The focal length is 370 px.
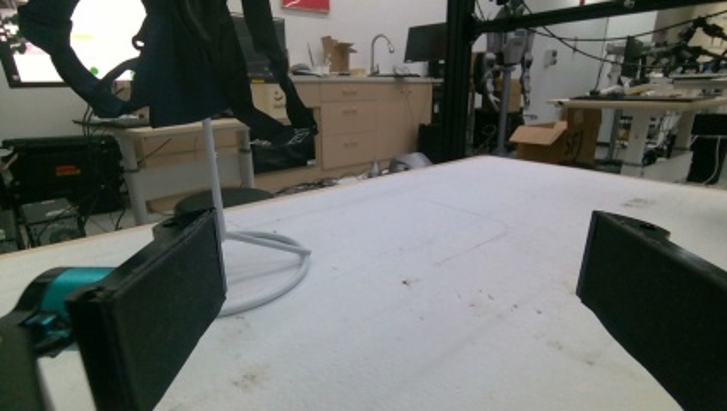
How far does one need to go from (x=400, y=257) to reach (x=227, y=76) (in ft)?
0.609

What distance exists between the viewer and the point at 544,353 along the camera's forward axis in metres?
0.197

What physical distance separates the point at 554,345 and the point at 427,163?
2.485m

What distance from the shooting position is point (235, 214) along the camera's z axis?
41.3 centimetres

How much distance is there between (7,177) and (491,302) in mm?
2779

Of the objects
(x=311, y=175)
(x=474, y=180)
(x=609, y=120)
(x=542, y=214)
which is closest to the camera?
(x=542, y=214)

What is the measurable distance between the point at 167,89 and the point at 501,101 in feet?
12.144

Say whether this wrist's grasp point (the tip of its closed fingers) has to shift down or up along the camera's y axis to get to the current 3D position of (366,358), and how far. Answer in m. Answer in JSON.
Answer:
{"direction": "down", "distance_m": 0.073}

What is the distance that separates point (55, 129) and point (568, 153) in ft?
10.622

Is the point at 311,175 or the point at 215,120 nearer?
the point at 215,120

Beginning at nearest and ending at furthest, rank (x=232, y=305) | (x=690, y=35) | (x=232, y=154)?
(x=232, y=305)
(x=690, y=35)
(x=232, y=154)

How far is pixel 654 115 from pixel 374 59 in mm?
2342

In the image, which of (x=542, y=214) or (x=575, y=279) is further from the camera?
(x=542, y=214)

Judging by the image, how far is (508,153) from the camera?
150.27 inches

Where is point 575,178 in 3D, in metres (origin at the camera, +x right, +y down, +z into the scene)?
(0.320, -0.040, 0.560)

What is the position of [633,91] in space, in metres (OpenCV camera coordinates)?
(1.497, -0.632, 2.049)

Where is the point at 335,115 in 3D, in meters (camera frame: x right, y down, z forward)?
(-0.231, -0.720, 2.989)

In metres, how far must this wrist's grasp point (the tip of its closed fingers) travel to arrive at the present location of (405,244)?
0.225

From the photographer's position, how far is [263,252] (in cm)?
31.9

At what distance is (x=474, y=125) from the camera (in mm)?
3746

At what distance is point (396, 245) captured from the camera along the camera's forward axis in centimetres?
33.0

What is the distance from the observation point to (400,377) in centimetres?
18.2

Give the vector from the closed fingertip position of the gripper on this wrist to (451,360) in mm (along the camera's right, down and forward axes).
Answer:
(36, 73, 79)

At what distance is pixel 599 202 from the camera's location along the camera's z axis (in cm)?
44.4

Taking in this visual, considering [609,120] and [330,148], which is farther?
[609,120]

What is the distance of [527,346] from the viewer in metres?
0.202

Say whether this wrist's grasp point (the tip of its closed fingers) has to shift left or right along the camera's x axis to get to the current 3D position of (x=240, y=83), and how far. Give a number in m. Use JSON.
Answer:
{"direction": "left", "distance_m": 0.083}
